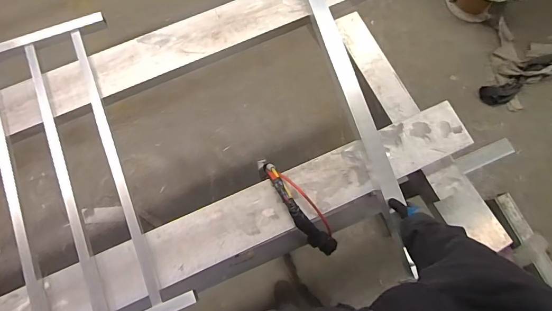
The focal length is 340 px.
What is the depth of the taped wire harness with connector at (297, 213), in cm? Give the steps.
Edge pixels: (263, 159), (332, 252)
Physical span ≈ 32.3 cm
Apparent span = √((332 − 263)² + (252 − 159)²) = 116 px
Depth = focal length × physical span ÷ apparent span = 340 × 32.3 ÷ 116 = 94.7 cm
